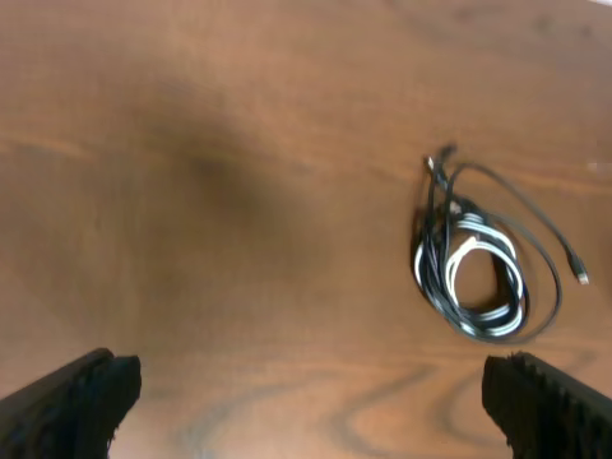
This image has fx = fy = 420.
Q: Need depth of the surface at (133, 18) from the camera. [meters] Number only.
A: 0.399
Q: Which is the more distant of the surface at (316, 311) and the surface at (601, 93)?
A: surface at (601, 93)
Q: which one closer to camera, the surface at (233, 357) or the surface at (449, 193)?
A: surface at (233, 357)
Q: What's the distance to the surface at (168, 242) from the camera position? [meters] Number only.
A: 0.338
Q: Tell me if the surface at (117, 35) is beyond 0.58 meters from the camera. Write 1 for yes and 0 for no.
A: 0
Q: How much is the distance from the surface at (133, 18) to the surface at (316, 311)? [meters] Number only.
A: 0.328
